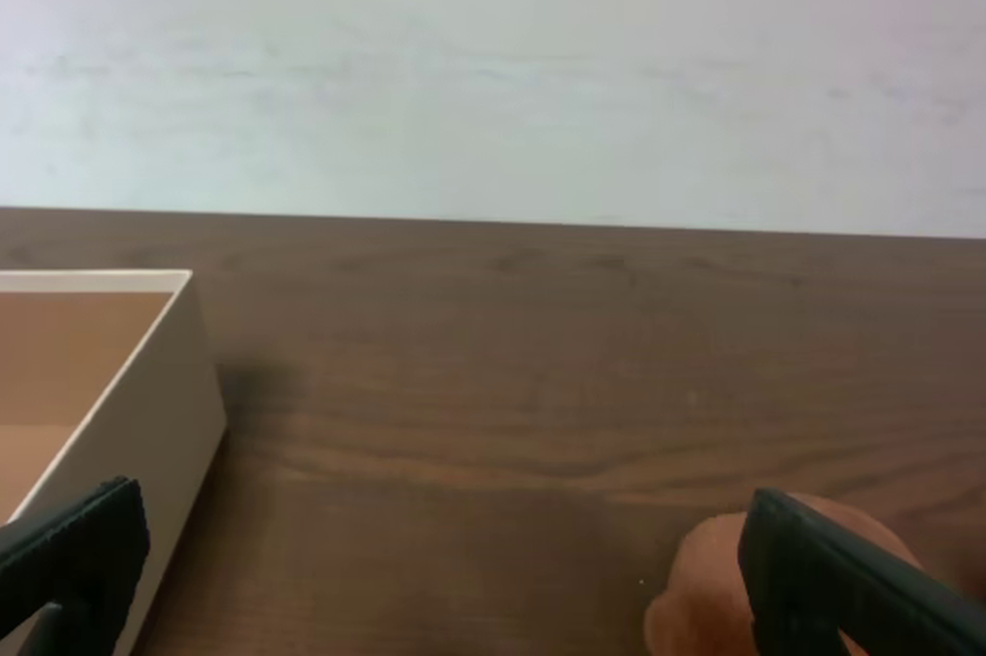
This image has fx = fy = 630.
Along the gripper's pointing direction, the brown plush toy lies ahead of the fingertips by 3.1 inches.
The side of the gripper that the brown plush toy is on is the right.
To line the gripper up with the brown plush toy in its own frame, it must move 4.6 inches down.
